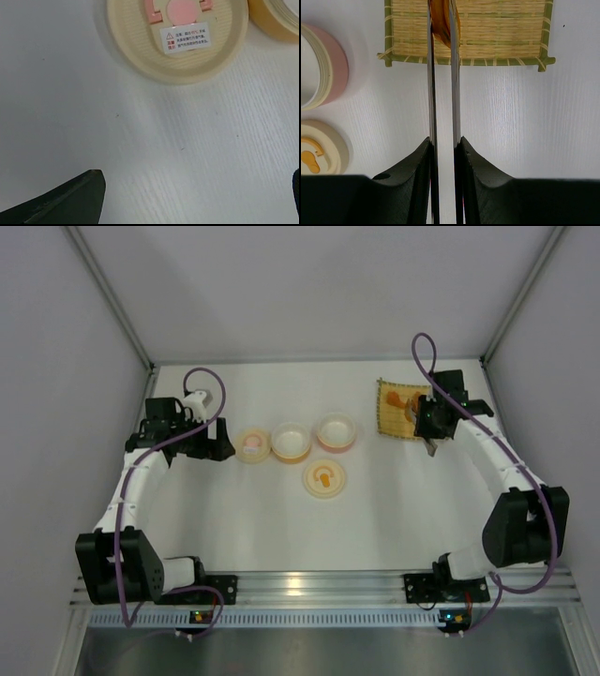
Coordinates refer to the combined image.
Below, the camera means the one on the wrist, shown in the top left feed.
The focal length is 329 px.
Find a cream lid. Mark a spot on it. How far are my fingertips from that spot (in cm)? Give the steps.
Where the fingertips would meet: pixel (195, 177), depth ≈ 14.9 cm
Cream lid: pixel (177, 9), depth ≈ 25.8 cm
Forward = object depth − fingertip depth = 25.8 − 14.9 = 10.9 cm
Right of the fingertips ≈ -1.3 cm
Down from the fingertips ≈ -11.9 cm
Straight-line distance = √(forward² + right² + down²) = √(10.9² + (-1.3)² + (-11.9)²) = 16.2 cm
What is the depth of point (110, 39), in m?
0.26
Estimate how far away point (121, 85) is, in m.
0.27
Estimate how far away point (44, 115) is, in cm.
25.6
